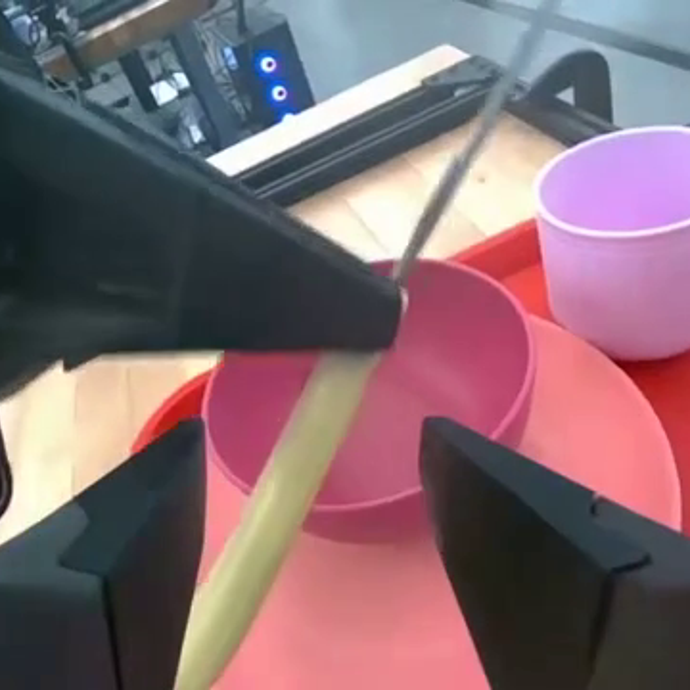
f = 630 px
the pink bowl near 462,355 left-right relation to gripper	Right
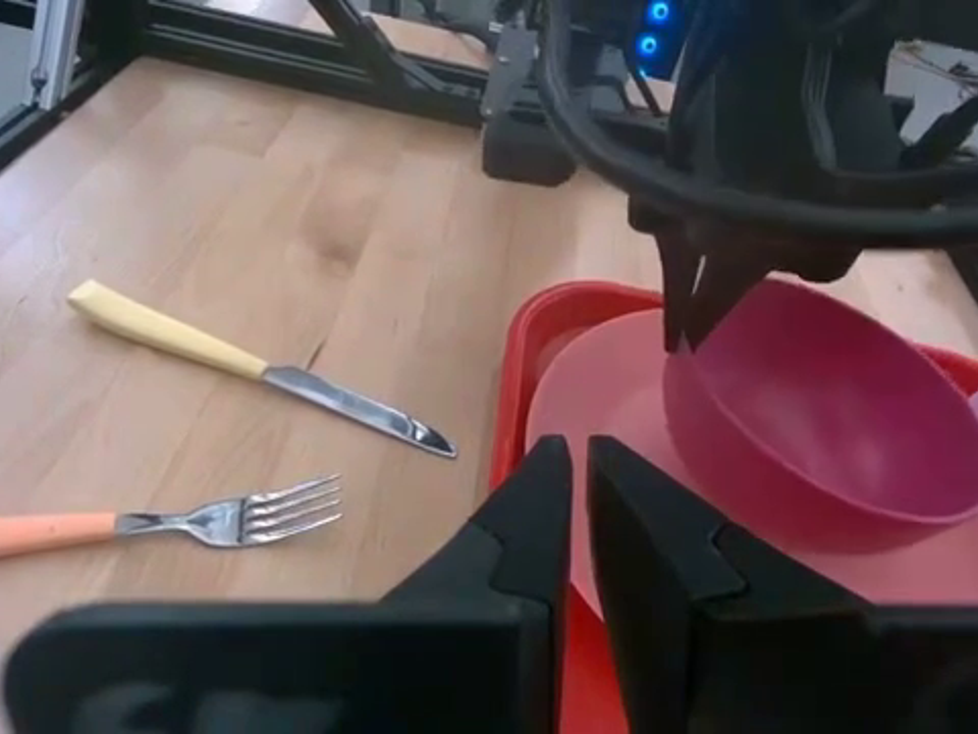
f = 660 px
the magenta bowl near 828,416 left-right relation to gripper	Right
